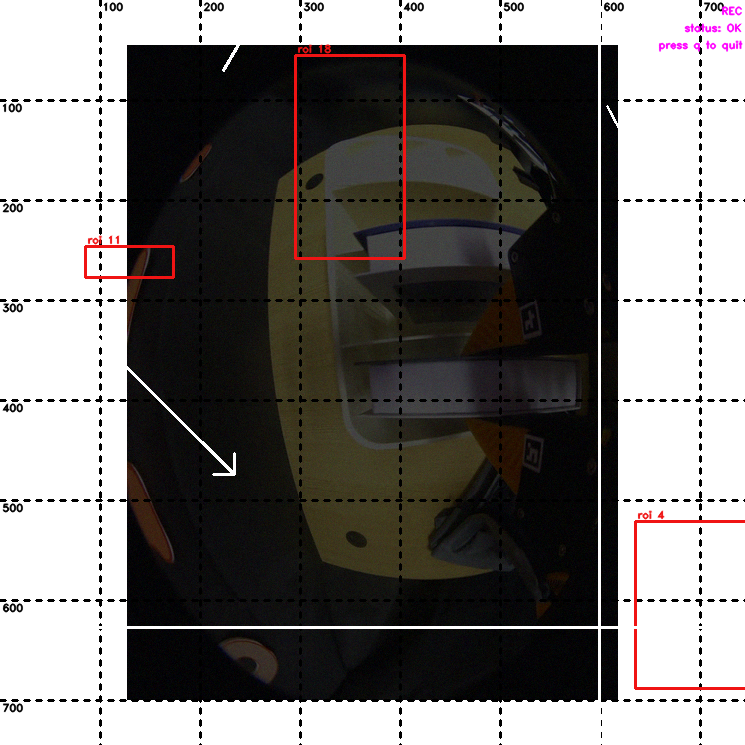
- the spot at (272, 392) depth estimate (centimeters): 39.9
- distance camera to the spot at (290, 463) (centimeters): 43.5
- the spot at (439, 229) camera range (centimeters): 10.5
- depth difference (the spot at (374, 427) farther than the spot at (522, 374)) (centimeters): 9.3
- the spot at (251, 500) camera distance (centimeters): 25.9
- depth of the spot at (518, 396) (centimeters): 10.2
